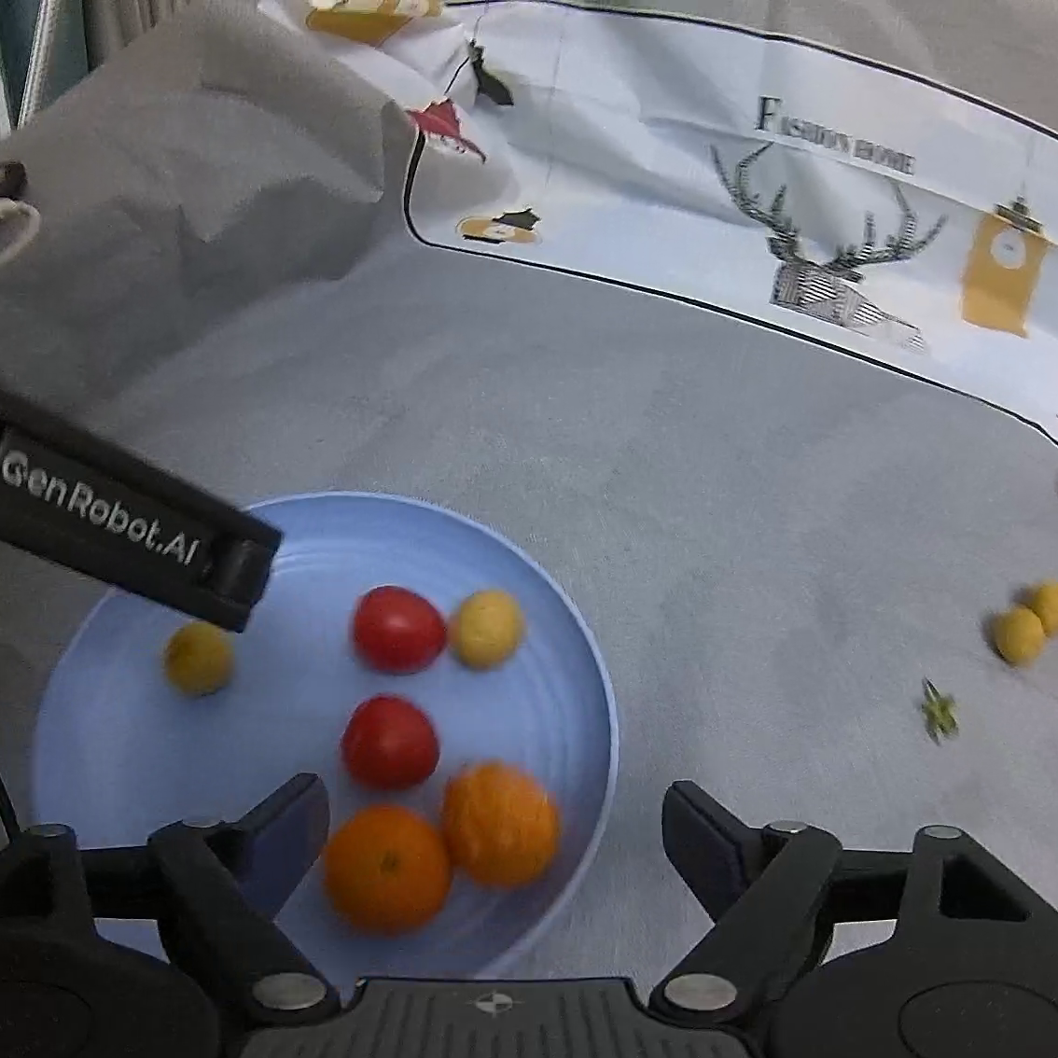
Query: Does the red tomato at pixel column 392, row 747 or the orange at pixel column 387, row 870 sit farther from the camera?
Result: red tomato
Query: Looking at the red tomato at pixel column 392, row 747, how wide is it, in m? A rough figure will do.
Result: 0.03
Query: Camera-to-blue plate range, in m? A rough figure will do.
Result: 0.22
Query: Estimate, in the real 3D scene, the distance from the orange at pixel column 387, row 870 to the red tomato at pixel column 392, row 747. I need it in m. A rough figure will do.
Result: 0.04
